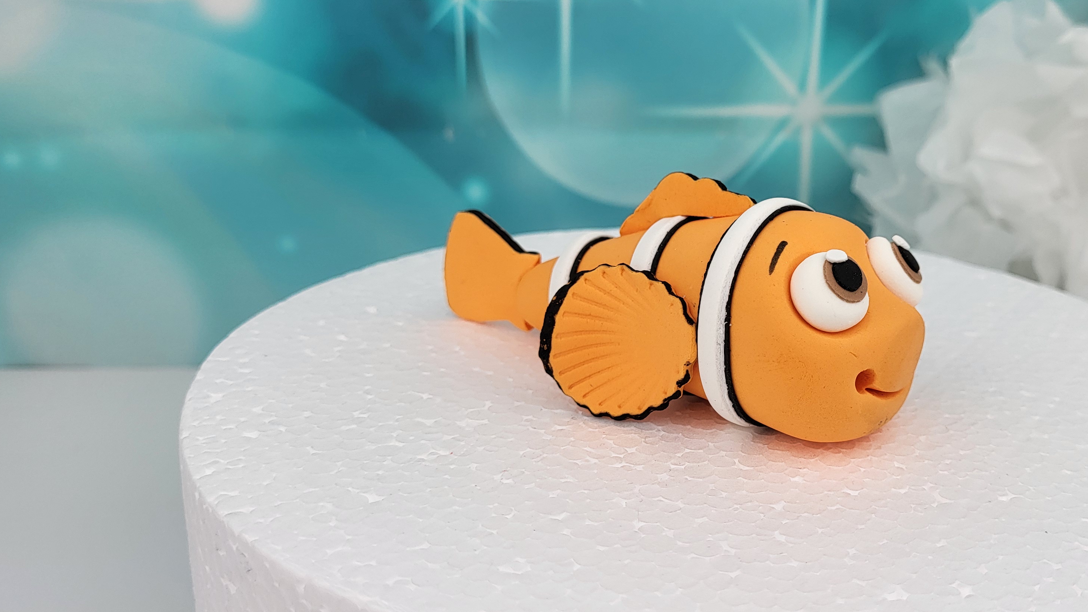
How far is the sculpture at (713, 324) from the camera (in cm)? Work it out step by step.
Opposite edges: (445, 271), (923, 327)
Real size ≈ 8.6 cm
Apparent size = √((923 - 445)² + (327 - 271)²) = 481 px
Focal length ≈ 1120 px
Distance = focal length · real size / apparent size = 1120 · 8.6 / 481 = 20.0 cm
